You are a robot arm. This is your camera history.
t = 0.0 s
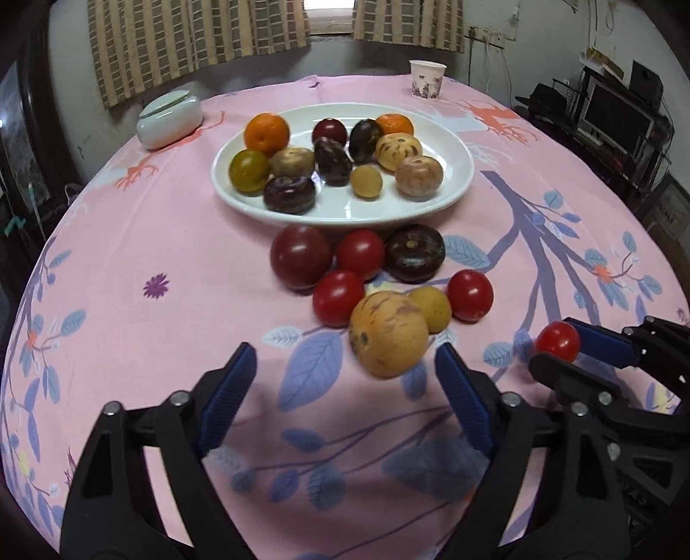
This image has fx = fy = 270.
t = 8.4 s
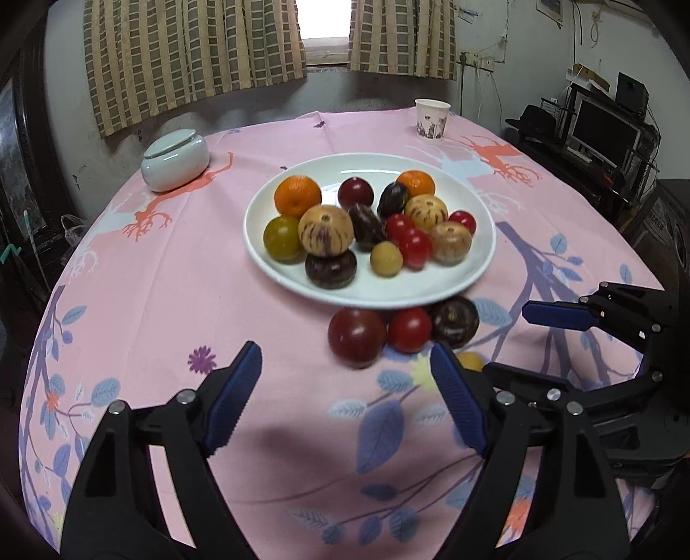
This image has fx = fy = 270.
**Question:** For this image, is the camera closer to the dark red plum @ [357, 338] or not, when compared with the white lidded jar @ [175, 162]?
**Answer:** Yep

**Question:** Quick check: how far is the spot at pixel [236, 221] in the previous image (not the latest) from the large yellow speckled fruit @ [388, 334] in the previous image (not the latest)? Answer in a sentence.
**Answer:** Between the spot at pixel [236, 221] in the previous image (not the latest) and the large yellow speckled fruit @ [388, 334] in the previous image (not the latest), the distance is 16.6 cm.

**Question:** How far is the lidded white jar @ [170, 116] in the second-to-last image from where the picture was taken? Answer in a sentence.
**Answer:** The lidded white jar @ [170, 116] in the second-to-last image appears at a camera distance of 32.7 cm.

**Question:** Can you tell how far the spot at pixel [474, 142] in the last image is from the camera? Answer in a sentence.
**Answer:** The camera is separated from the spot at pixel [474, 142] in the last image by 47.0 cm.

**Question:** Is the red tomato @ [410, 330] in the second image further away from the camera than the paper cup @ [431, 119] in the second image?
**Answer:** Nope

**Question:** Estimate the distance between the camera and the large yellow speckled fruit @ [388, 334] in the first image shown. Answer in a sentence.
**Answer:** The large yellow speckled fruit @ [388, 334] in the first image shown is at a depth of 11.0 cm.

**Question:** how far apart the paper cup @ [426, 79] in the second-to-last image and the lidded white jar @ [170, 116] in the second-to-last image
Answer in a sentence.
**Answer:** A straight line from the paper cup @ [426, 79] in the second-to-last image to the lidded white jar @ [170, 116] in the second-to-last image would be 47.0 cm long.

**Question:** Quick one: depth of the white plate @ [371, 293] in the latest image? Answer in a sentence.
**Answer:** The camera sees the white plate @ [371, 293] in the latest image at a depth of 21.5 cm.

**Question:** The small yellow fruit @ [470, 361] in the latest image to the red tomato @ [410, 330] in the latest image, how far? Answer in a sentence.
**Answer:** The estimated distance from the red tomato @ [410, 330] in the latest image to the small yellow fruit @ [470, 361] in the latest image is 4.7 cm.

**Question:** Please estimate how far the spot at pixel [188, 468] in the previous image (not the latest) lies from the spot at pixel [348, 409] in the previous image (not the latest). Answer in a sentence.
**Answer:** Measured in 3D, the distance from the spot at pixel [188, 468] in the previous image (not the latest) to the spot at pixel [348, 409] in the previous image (not the latest) is 9.1 cm.

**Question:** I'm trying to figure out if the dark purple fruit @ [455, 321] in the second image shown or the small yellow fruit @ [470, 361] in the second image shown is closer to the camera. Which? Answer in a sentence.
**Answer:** Measured from the camera, the closer of the dark purple fruit @ [455, 321] in the second image shown and the small yellow fruit @ [470, 361] in the second image shown is the small yellow fruit.

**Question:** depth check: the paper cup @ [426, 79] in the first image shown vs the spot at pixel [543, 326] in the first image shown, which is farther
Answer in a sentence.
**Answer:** Between the paper cup @ [426, 79] in the first image shown and the spot at pixel [543, 326] in the first image shown, the greater distance from the camera belongs to the paper cup @ [426, 79] in the first image shown.

